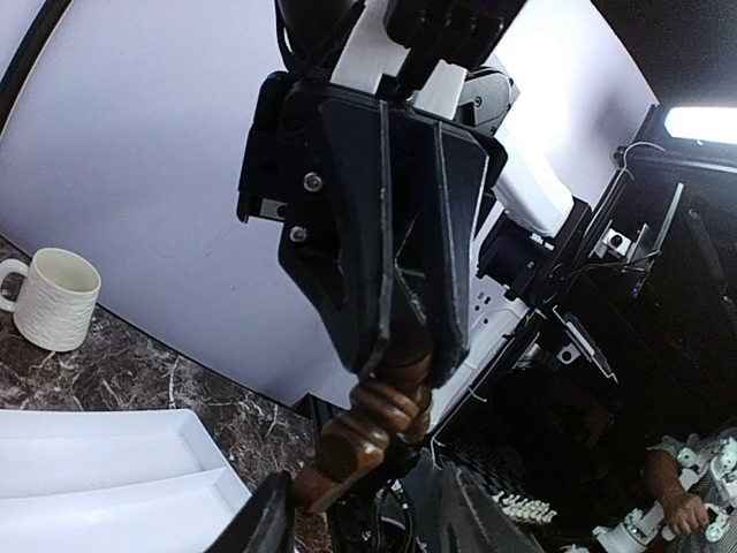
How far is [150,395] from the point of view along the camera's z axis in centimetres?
42.1

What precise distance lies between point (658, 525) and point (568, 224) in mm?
843

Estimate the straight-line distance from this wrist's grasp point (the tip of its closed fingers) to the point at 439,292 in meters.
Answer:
0.05

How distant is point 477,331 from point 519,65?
18.58 inches

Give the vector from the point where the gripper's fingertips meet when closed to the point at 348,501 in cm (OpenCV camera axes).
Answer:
(-1.5, 23.4, 36.2)

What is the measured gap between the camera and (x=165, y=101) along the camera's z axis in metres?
0.50

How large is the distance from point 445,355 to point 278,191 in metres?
0.09

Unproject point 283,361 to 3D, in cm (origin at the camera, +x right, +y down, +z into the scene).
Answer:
(-12.8, 14.3, 66.4)

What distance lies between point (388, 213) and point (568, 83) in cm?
71.5

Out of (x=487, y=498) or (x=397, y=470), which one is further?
(x=397, y=470)

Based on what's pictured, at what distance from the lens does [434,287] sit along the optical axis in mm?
95

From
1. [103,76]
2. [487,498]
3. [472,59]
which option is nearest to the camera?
[487,498]

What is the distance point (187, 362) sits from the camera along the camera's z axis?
0.53 meters

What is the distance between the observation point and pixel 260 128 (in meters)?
0.13

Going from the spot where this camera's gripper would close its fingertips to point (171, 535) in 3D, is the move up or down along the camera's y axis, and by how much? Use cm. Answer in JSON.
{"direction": "down", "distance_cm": 17.3}

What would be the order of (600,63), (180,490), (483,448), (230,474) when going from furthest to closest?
1. (483,448)
2. (600,63)
3. (230,474)
4. (180,490)

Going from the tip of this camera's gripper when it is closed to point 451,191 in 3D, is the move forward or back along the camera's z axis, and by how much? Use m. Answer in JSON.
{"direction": "forward", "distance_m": 0.018}

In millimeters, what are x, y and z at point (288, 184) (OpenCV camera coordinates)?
(-26, -34, 141)

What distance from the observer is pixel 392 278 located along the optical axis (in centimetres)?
9.7

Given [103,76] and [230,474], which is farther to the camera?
[103,76]

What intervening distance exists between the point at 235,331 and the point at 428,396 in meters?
0.58

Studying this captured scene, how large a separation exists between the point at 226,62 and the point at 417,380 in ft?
1.89

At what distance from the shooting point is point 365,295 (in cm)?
8.8

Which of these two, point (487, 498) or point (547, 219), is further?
point (547, 219)

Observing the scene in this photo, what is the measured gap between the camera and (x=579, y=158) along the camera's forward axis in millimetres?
647

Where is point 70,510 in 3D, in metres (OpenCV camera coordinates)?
(-0.233, 0.189, 0.222)

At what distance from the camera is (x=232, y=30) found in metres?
0.49
